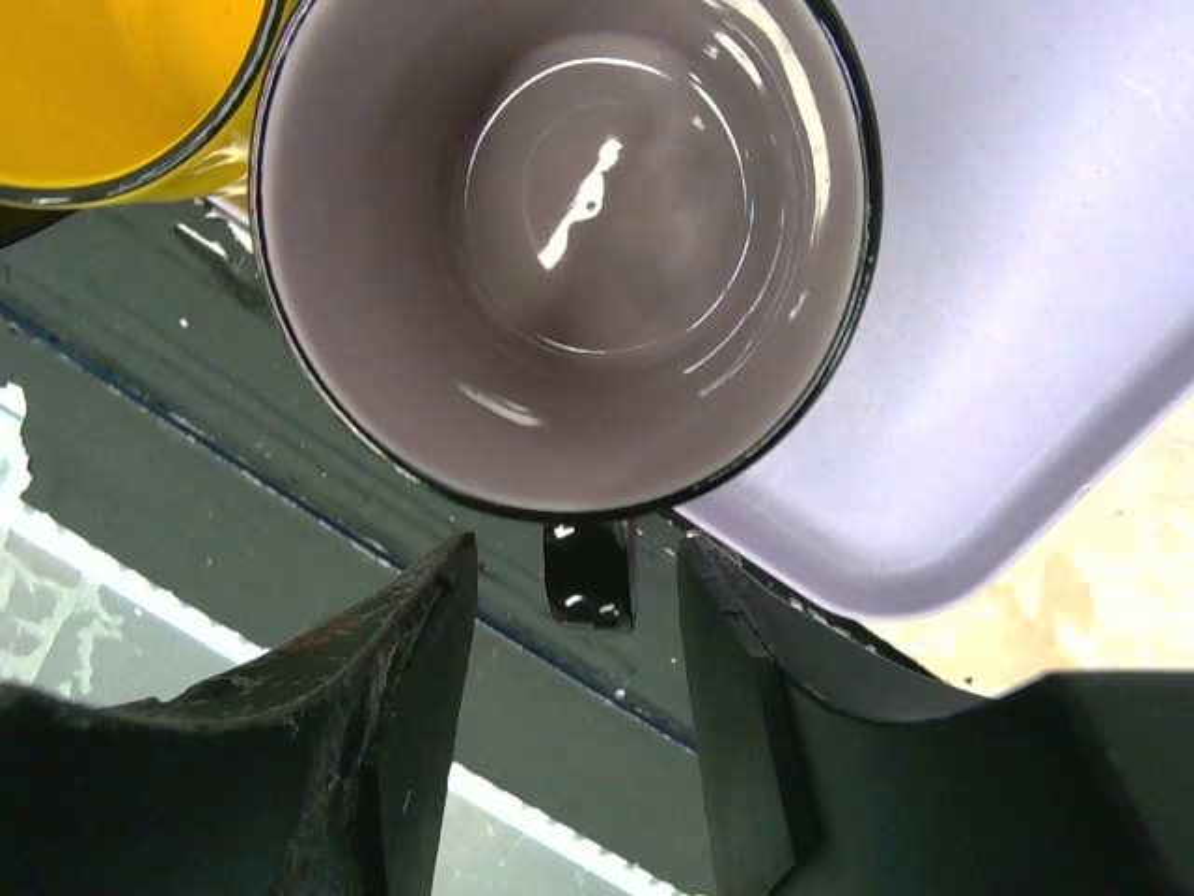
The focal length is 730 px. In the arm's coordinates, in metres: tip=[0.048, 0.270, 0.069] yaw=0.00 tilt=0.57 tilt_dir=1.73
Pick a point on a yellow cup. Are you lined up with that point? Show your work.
Yellow cup: at (125, 94)
Where the gripper would land: (578, 553)
Offset right in the image ≈ -0.103 m
Offset up in the image ≈ 0.090 m
Image right, in the arm's axes = (cos(yaw), sin(yaw)) = (cos(0.00), sin(0.00)) = (1.000, 0.000)
Image up, in the arm's axes = (-sin(yaw), cos(yaw)) = (0.000, 1.000)
Move = offset right * image right + offset up * image up = -0.103 * (1.000, 0.000) + 0.090 * (0.000, 1.000) = (-0.103, 0.090) m
New position = tip + move = (0.048, 0.270) + (-0.103, 0.090) = (-0.055, 0.360) m
Distance to move = sqrt((-0.103)^2 + 0.090^2) = 0.137 m
Lined up (within 0.02 m)? 0.137 >= 0.02, so no
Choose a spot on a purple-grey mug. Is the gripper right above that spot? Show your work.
Purple-grey mug: at (566, 234)
Where the gripper would land: (578, 553)
Offset right in the image ≈ -0.007 m
Offset up in the image ≈ 0.062 m
Image right, in the arm's axes = (cos(yaw), sin(yaw)) = (cos(0.00), sin(0.00)) = (1.000, 0.000)
Image up, in the arm's axes = (-sin(yaw), cos(yaw)) = (0.000, 1.000)
Move = offset right * image right + offset up * image up = -0.007 * (1.000, 0.000) + 0.062 * (0.000, 1.000) = (-0.007, 0.062) m
New position = tip + move = (0.048, 0.270) + (-0.007, 0.062) = (0.041, 0.332) m
Distance to move = sqrt((-0.007)^2 + 0.062^2) = 0.062 m
Lined up (within 0.02 m)? 0.062 >= 0.02, so no
